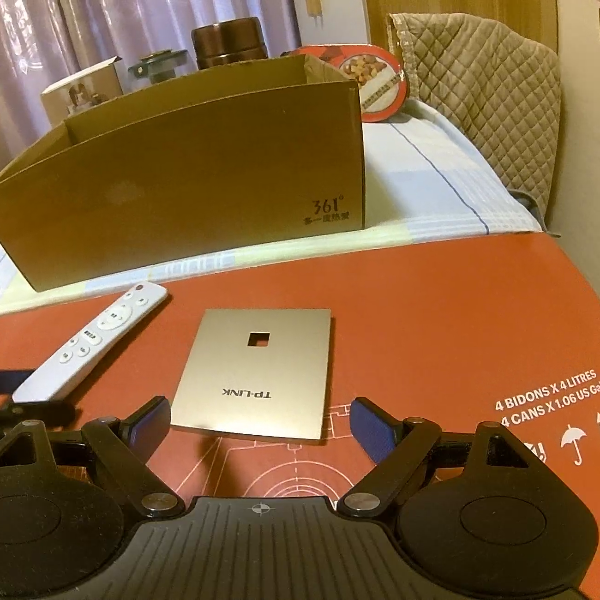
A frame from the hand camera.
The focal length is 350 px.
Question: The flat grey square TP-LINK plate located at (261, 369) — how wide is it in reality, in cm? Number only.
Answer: 8.5

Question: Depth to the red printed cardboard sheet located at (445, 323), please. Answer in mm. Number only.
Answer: 198

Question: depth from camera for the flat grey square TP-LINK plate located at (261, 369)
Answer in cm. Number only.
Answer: 19.4

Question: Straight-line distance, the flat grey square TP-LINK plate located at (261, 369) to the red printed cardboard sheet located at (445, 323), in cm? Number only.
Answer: 12.0

